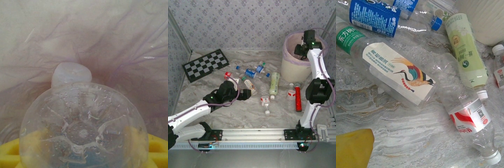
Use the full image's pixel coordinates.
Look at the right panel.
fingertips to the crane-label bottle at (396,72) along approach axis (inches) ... 4.9
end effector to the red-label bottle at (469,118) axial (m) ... 0.122
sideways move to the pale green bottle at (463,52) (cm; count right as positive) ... +5.1
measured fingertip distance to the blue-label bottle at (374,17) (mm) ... 236
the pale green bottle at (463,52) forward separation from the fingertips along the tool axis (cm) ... 24.4
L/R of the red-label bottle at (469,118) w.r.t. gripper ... right
